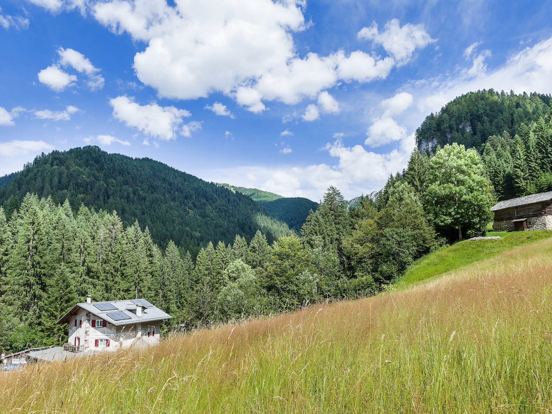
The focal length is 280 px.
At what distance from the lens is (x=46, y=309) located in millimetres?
41430

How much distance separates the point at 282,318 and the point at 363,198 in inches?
2025

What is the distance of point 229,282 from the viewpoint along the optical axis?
50.2 m

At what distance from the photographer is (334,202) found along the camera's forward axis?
5896cm

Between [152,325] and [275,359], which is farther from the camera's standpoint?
[152,325]

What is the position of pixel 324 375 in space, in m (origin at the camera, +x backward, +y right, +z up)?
(-2.95, 0.51, -1.76)

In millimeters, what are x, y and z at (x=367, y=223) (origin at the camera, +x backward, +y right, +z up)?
(-39837, 12875, -2358)

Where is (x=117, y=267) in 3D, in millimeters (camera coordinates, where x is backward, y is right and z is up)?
(-52780, -28937, -11116)

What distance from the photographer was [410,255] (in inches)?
1335

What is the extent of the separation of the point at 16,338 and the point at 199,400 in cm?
4644

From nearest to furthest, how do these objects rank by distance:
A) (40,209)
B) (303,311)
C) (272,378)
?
(272,378), (303,311), (40,209)

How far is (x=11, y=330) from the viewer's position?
36.6 metres

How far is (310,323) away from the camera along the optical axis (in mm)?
5276

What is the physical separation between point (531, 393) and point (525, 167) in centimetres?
8737

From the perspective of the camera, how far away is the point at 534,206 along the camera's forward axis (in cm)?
3682

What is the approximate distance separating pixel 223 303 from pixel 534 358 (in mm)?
44277

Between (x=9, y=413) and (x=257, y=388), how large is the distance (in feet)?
7.62

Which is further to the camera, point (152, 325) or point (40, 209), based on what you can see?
point (40, 209)

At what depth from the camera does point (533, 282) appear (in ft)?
17.7

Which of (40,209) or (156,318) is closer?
(156,318)

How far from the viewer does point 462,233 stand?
37.4m

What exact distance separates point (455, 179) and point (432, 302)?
1450 inches

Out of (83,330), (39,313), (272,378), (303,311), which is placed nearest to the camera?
(272,378)
